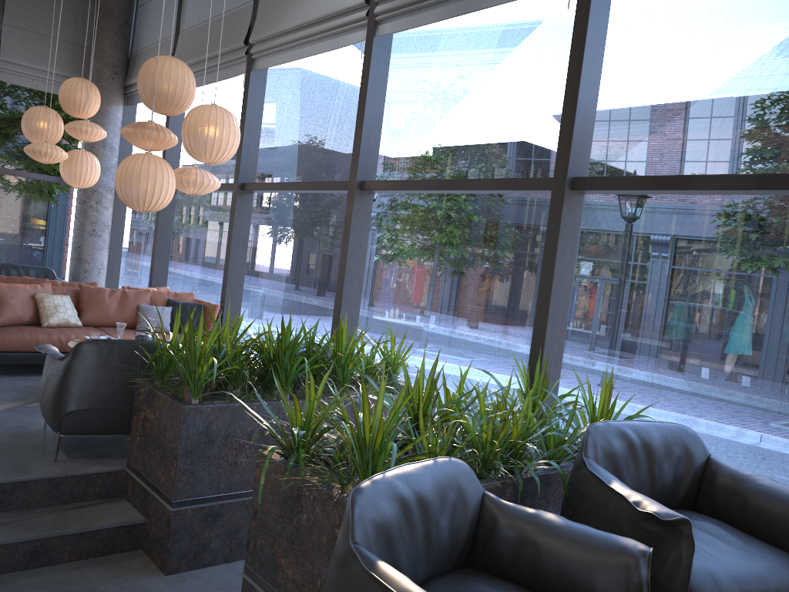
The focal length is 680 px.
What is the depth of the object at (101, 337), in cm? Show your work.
Edges: (83, 338), (118, 338)
True size ≈ 30.0 cm
Apparent size = 118 - 83 = 35 px
Depth = focal length × true size / apparent size = 680 × 30.0 / 35 = 582.9 cm
